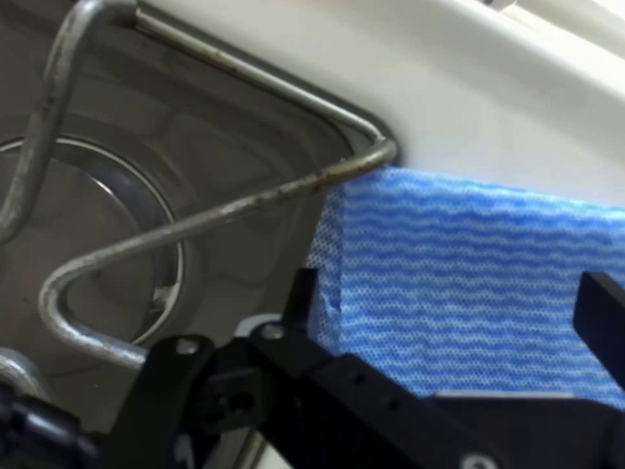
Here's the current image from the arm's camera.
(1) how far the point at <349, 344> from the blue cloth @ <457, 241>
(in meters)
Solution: 0.060
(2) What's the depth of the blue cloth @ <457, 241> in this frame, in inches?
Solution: 7.2
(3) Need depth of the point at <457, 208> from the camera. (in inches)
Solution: 6.9
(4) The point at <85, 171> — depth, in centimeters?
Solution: 19.5
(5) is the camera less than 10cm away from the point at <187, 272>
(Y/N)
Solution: N
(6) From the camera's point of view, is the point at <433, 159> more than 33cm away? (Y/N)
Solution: N
